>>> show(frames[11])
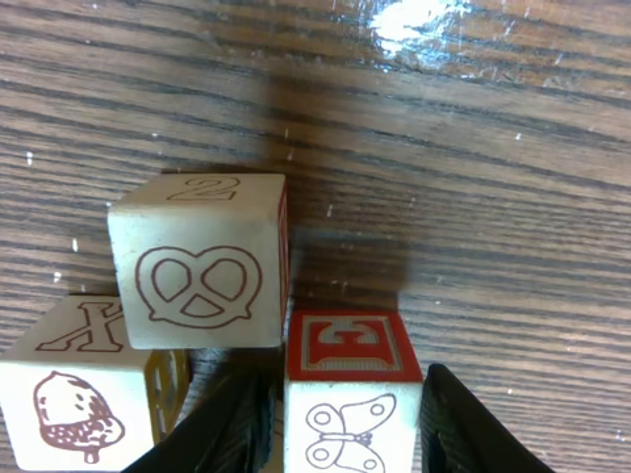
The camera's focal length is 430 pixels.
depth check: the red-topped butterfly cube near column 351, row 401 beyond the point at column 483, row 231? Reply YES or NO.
NO
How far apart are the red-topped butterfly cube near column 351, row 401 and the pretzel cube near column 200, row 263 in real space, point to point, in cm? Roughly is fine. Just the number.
4
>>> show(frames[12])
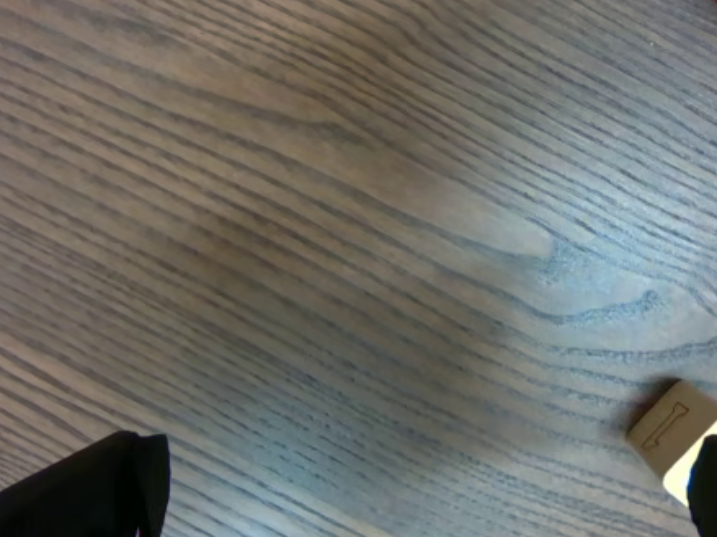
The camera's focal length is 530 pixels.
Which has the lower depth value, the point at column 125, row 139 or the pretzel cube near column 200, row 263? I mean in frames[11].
pretzel cube near column 200, row 263
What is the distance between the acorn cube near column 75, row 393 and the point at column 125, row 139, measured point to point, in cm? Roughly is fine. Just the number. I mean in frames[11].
6
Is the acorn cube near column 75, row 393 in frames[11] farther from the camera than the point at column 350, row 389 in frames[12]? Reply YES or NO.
NO
